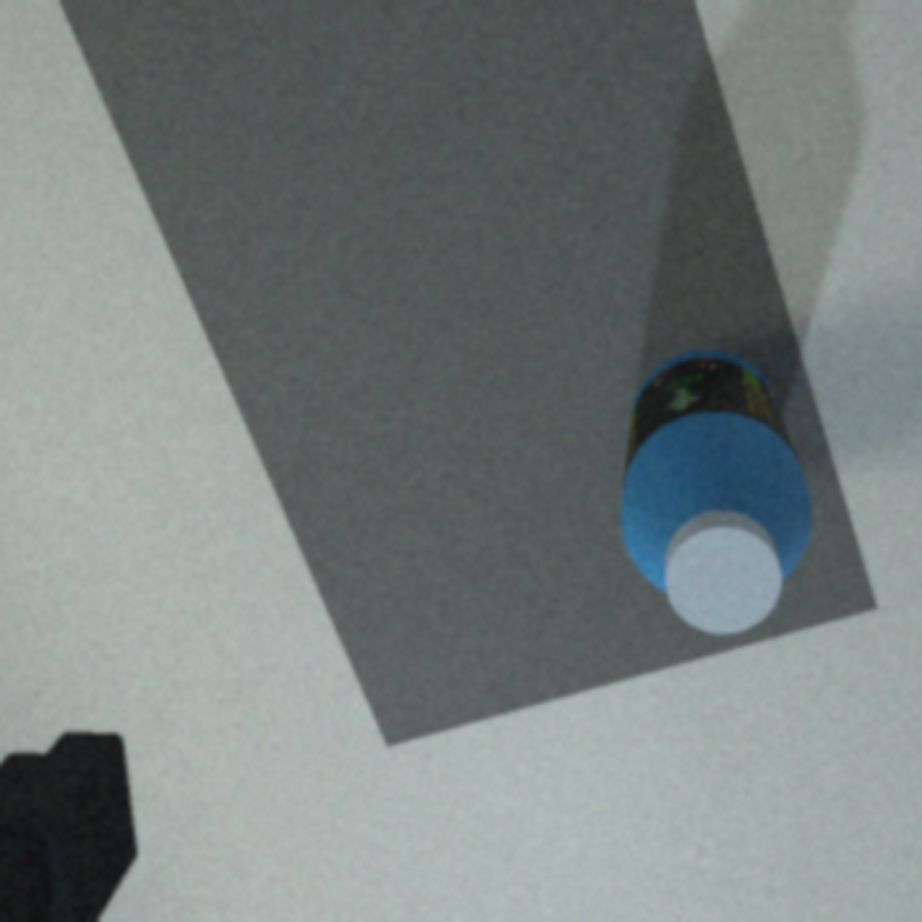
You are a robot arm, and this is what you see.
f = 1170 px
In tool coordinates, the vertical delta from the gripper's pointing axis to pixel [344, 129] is 5.3 centimetres up.
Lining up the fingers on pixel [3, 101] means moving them 22.5 centimetres to the left and 6.3 centimetres up.
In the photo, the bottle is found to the right of the gripper.
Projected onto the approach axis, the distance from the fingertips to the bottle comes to 20.7 centimetres.
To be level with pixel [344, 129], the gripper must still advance 35.2 centimetres.
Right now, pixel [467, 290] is 35.2 centimetres from the gripper tips.
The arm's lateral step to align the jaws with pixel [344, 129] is 9.5 centimetres to the left.
